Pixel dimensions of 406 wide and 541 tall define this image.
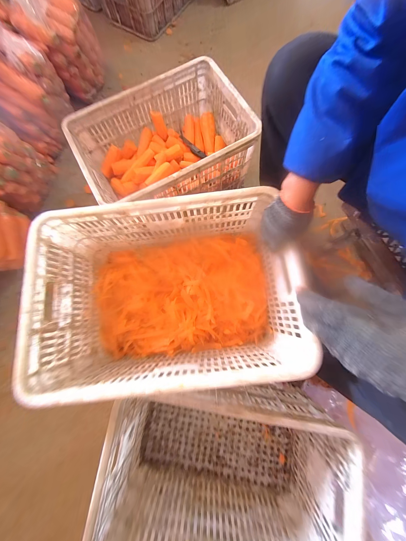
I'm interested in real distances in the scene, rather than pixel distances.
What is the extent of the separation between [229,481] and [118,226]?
84.8 cm

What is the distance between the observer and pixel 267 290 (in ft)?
1.96

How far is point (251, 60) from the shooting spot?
3.606 feet

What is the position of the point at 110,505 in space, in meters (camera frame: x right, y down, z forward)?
(-0.212, 0.541, 0.428)

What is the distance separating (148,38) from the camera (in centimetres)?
100.7

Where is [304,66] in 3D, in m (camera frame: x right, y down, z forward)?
(0.173, -0.346, 0.317)

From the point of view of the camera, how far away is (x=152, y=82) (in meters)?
0.59

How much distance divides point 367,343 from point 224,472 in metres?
0.70

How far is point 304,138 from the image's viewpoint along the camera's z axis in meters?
0.30

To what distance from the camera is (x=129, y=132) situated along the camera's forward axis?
70.0 centimetres

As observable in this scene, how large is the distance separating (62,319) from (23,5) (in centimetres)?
106.7

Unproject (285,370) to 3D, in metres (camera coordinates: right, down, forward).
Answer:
(0.167, 0.203, 0.377)

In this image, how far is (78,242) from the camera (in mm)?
576

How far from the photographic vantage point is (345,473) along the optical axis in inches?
15.77

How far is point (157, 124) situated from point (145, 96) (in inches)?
3.10

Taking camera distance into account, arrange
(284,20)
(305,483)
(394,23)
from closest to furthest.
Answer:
(394,23) → (305,483) → (284,20)

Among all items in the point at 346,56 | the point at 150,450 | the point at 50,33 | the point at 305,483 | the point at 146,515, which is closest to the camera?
the point at 346,56

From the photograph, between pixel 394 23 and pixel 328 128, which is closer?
pixel 394 23

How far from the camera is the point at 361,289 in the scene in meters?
0.21

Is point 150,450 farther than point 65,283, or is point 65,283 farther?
point 150,450

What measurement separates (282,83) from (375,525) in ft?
2.76

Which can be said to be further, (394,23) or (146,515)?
(146,515)

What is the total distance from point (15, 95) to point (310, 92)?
3.159ft
